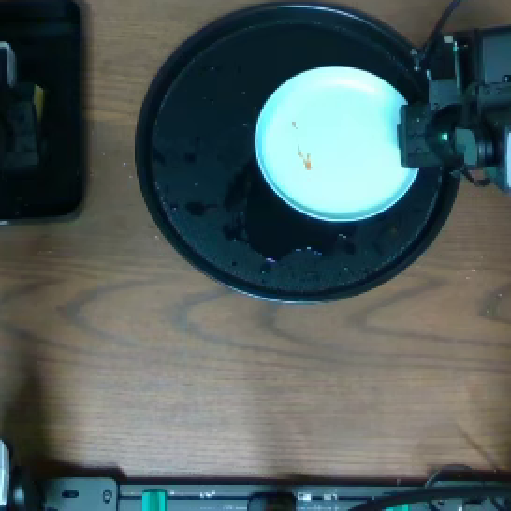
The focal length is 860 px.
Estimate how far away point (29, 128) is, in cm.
85.8
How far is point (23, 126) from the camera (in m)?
0.86
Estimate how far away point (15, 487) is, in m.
0.70
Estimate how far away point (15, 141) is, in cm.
85.9
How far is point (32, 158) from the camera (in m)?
0.86
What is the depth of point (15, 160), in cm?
86.0
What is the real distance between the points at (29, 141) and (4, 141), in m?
0.03
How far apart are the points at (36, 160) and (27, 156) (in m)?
0.01
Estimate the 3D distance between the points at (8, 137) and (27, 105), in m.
0.04
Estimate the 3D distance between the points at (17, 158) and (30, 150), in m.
0.02
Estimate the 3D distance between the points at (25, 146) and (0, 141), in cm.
3.4
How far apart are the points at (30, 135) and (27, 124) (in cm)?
1.2
